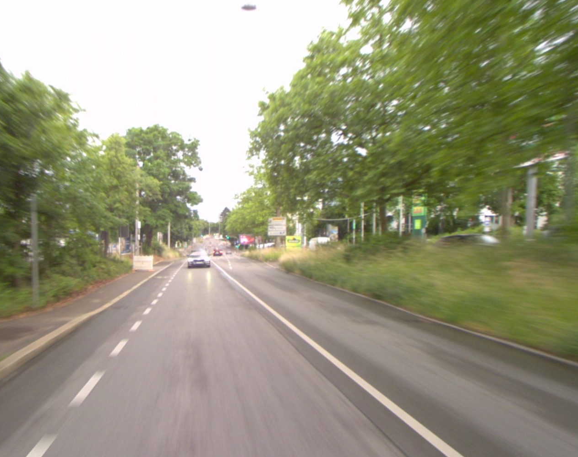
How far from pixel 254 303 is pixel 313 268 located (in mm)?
9575

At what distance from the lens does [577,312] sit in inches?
312

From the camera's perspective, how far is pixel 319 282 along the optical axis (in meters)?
19.0

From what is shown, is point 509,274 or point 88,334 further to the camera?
point 509,274

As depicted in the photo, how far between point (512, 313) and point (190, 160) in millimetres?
37805

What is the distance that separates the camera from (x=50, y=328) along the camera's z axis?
7.70 metres

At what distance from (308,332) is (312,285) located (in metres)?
10.3

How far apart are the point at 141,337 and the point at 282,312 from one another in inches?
166

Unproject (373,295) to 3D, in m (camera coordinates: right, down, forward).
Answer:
(2.28, 1.99, 12.98)

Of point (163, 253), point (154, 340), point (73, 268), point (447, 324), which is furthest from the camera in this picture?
point (163, 253)

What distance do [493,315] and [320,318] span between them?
3431mm

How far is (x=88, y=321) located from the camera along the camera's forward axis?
865 cm

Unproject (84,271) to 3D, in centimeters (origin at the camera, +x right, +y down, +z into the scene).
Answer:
(-878, 183, 1635)

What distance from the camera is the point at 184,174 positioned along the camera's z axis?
47200mm

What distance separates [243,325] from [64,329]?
378cm

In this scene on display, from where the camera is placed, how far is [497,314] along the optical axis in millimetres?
9225

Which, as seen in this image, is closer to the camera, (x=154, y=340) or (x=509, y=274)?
(x=154, y=340)

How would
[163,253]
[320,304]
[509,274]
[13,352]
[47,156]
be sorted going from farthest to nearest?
[163,253]
[320,304]
[509,274]
[47,156]
[13,352]

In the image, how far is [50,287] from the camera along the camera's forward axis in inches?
500

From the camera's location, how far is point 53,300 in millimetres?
10908

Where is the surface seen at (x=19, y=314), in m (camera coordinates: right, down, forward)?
(-6.20, 1.96, 8.39)

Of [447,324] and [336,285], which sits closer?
[447,324]

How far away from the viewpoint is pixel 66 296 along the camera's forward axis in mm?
11883
